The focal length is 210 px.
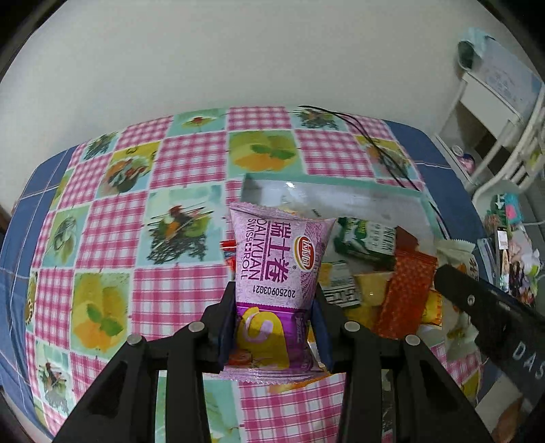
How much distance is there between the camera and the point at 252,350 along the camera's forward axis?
0.085 m

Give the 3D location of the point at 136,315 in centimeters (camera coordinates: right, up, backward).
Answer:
(-15.6, -9.3, -19.3)

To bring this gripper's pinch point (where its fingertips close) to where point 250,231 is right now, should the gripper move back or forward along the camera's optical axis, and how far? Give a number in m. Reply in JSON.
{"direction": "back", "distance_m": 0.024}

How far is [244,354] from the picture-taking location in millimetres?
85

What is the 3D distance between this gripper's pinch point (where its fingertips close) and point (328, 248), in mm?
137

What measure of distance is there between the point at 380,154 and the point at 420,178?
0.100m

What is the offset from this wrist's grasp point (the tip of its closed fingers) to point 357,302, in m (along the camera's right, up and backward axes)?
(0.088, -0.034, -0.063)

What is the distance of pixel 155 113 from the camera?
354mm

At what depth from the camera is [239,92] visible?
361 mm

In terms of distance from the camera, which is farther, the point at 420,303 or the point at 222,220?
the point at 222,220

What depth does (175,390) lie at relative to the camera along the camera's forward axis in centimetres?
4.6

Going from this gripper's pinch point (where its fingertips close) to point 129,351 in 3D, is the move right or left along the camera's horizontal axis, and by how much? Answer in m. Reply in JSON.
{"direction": "left", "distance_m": 0.054}

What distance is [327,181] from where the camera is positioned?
275mm

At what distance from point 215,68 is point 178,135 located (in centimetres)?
15.7

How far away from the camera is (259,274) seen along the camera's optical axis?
95 millimetres

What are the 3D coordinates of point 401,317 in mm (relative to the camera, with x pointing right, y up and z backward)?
(142, -91, -184)

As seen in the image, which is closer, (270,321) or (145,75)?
(270,321)

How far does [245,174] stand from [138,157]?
0.222 meters

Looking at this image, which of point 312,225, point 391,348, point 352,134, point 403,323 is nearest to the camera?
point 391,348

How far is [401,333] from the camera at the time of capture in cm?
17.7

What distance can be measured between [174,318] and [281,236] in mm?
172

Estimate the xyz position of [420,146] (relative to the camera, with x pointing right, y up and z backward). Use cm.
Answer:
(38.2, 22.6, -40.2)

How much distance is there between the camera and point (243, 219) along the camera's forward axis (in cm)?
11.5

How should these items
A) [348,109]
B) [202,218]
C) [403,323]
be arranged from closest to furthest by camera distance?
[403,323] < [202,218] < [348,109]

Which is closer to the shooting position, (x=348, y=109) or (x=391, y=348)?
(x=391, y=348)

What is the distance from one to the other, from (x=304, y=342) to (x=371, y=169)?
1.071 ft

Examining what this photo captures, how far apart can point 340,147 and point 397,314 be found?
0.937 ft
